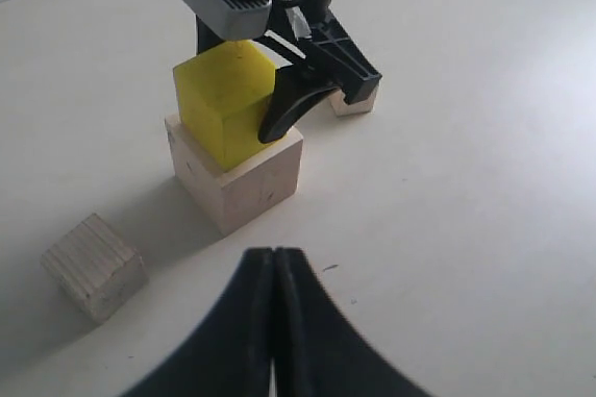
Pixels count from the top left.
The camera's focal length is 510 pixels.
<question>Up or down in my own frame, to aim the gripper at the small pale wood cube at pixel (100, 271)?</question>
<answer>Go down.</answer>
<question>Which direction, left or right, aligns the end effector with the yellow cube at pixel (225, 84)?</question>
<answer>My answer: left.</answer>
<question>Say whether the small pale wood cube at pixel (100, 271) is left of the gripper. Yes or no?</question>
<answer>Yes.</answer>
